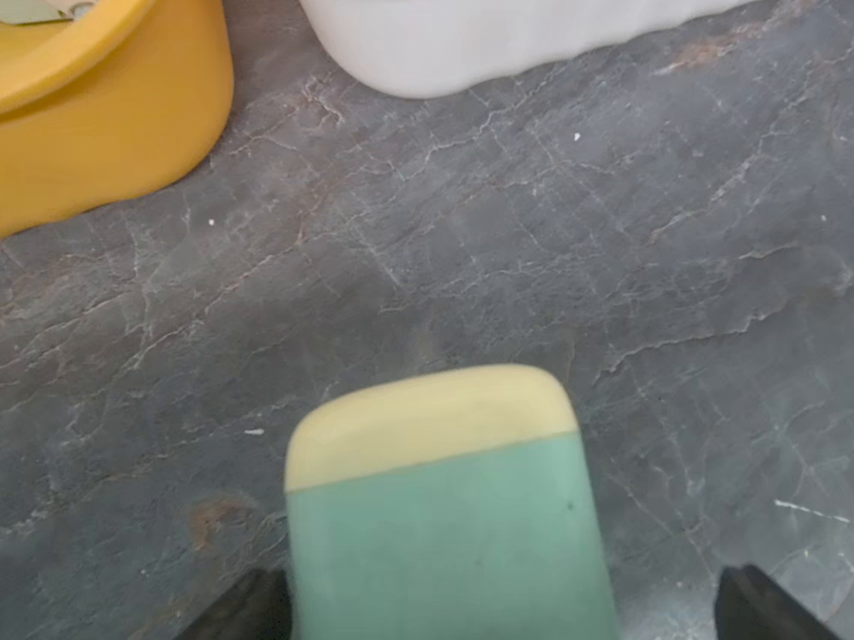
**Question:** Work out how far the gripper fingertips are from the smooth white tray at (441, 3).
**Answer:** Close to 5.3 in.

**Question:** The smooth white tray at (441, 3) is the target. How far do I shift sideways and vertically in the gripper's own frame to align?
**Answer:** It's 0.6 in to the left and 3.7 in up.

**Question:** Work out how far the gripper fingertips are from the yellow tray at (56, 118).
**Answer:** Close to 5.7 in.

